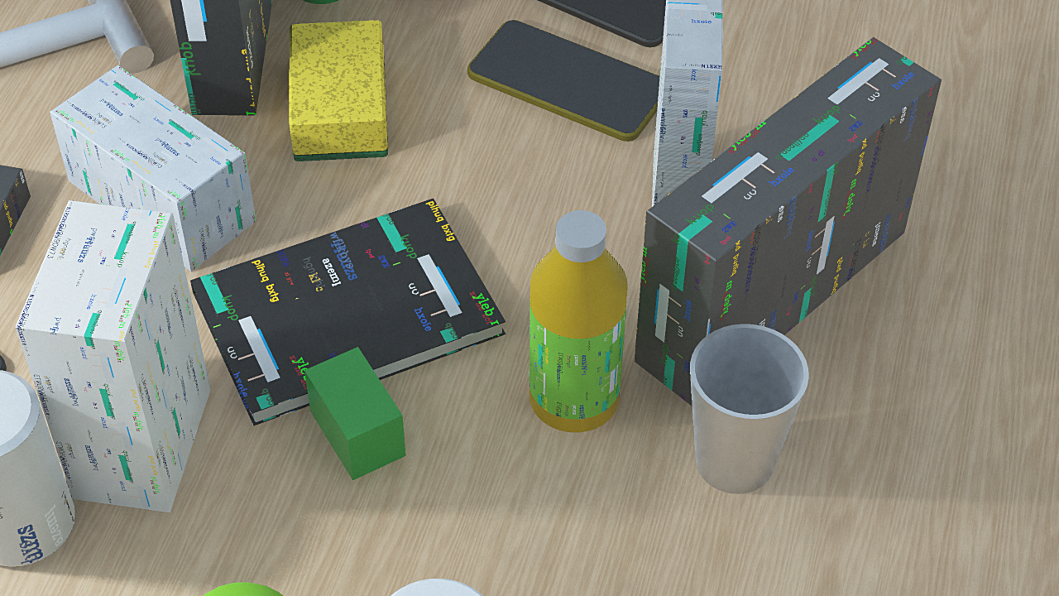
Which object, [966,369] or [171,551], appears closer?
[171,551]

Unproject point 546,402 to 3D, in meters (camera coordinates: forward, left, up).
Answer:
(1.209, -0.011, -0.068)

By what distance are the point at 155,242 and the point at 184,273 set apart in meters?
0.058

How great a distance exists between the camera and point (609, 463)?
47.56 inches

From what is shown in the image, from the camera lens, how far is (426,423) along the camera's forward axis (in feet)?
4.026

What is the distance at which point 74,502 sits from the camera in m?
1.187

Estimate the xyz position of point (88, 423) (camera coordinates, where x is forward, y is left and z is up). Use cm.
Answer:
(111.6, 26.3, -7.5)

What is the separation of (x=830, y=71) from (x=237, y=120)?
1.488ft

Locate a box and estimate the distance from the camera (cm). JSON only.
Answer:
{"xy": [117, 354], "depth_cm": 105.6}

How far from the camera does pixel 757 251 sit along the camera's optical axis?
115.4 cm

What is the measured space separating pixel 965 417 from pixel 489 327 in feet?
1.054

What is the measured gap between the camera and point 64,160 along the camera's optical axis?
4.399 feet

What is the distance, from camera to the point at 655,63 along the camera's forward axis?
4.734 ft

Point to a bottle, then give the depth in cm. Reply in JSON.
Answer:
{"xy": [577, 327], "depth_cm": 113.7}

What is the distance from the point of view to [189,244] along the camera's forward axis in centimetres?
128.8

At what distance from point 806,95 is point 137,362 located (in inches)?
17.95

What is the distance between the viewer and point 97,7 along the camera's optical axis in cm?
144.2

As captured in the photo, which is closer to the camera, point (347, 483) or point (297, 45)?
point (347, 483)

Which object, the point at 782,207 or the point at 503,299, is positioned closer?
the point at 782,207
